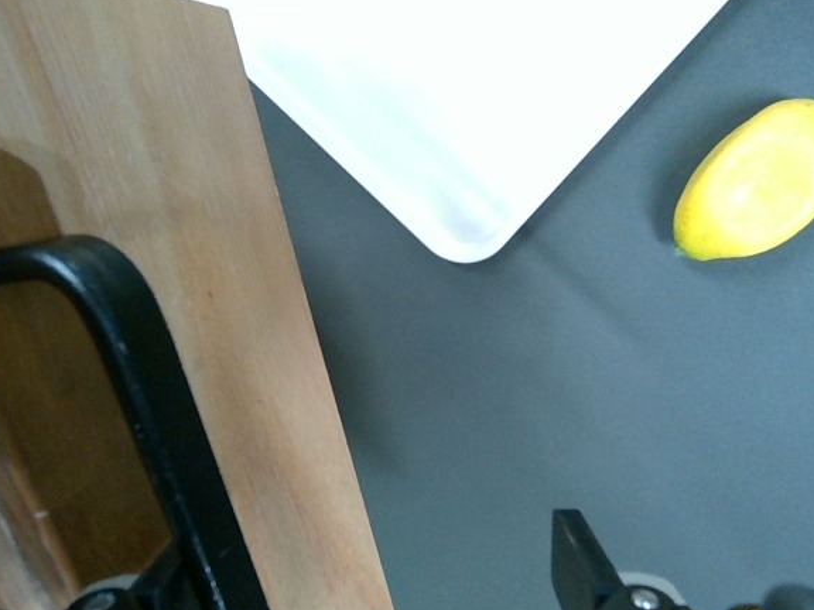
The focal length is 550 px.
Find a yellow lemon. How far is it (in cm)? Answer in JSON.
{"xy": [763, 180], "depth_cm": 25.0}
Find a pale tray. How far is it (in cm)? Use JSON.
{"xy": [441, 120], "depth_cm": 33.0}
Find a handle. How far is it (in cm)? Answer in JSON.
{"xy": [140, 404], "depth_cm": 10.0}
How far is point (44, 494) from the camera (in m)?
0.115
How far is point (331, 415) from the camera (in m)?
0.206
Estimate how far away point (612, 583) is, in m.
0.104
